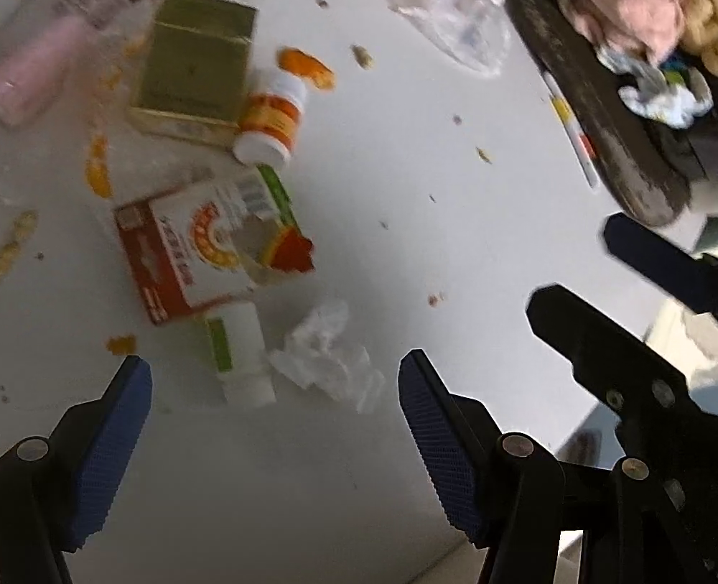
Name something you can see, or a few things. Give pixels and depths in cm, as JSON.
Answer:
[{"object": "pink cup", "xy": [41, 52], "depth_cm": 20.6}, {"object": "crumpled tissue", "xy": [326, 353], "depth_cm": 27.8}, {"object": "small white tube", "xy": [238, 353], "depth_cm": 24.9}, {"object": "red-and-white carton", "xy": [199, 253], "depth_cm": 26.3}, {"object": "orange pill bottle", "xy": [274, 120], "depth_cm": 28.1}, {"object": "round white table", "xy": [421, 127], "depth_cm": 38.7}]

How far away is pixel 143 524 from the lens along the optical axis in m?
0.227

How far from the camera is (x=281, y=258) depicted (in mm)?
286

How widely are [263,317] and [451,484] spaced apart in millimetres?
219

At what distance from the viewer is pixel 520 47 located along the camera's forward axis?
20.10 inches

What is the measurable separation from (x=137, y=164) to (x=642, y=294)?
578mm

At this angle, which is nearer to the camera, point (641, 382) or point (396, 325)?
point (641, 382)

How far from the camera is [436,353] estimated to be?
0.338 metres

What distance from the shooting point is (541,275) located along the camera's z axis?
40.9cm

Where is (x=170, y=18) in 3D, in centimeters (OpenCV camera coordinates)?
(-13.0, -19.9, 25.4)

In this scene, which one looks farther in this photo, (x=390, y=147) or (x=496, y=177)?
(x=496, y=177)

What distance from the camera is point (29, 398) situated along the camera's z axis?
0.698ft

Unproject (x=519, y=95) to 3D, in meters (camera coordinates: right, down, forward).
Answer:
(0.203, -0.227, 0.472)

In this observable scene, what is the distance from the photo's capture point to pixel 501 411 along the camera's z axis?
354mm

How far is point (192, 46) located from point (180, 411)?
251 mm

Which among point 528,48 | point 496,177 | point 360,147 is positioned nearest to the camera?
point 360,147

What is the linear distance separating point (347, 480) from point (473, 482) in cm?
23.4

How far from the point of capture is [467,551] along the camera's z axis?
12.33 inches
